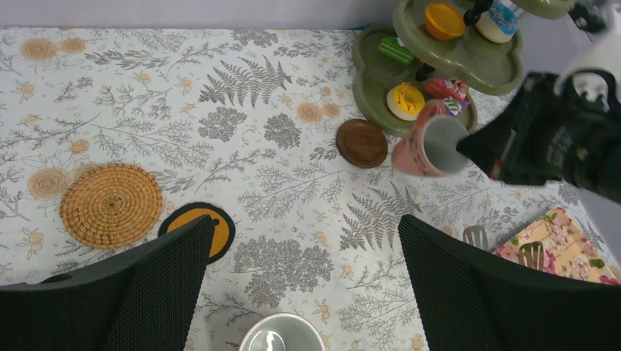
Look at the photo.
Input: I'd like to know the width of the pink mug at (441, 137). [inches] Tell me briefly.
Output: Somewhere near 2.9 in.
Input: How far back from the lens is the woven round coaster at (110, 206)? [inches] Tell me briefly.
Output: I'd estimate 14.8 in.
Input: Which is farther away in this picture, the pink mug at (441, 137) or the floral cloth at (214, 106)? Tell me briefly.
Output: I'd go with the floral cloth.
